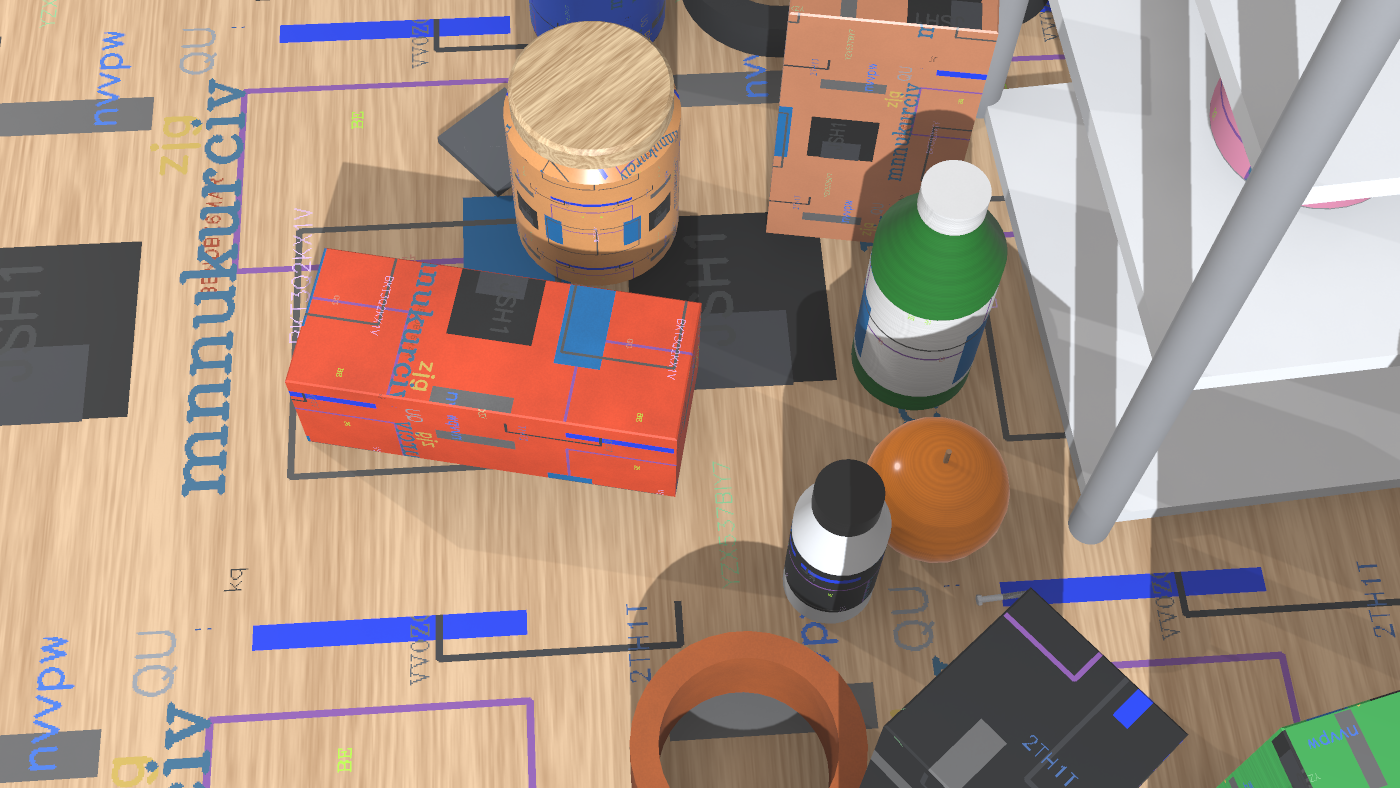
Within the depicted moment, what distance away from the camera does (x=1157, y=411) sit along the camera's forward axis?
0.725 meters

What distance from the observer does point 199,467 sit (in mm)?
856

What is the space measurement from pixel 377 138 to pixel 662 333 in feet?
0.732

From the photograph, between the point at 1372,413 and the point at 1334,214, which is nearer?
the point at 1334,214

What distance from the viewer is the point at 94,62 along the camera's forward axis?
96.3cm

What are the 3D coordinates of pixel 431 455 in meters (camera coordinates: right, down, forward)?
(-0.128, 0.029, 0.855)

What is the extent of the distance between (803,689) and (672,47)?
38.0cm

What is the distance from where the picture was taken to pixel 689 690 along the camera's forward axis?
780 millimetres

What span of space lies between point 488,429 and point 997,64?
326 millimetres

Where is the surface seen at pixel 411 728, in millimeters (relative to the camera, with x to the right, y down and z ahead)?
(-129, 150, 800)

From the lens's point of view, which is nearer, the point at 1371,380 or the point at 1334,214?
the point at 1334,214

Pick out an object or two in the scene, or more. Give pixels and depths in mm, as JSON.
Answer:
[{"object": "jar", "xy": [594, 152], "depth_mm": 804}, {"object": "box", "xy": [872, 107], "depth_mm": 820}]

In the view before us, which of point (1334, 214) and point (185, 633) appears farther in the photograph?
point (185, 633)

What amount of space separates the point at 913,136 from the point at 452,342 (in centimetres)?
23.5

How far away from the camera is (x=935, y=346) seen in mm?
821

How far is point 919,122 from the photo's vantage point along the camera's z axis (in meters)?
0.827

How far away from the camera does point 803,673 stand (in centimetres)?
76.6

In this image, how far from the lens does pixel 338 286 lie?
830 mm
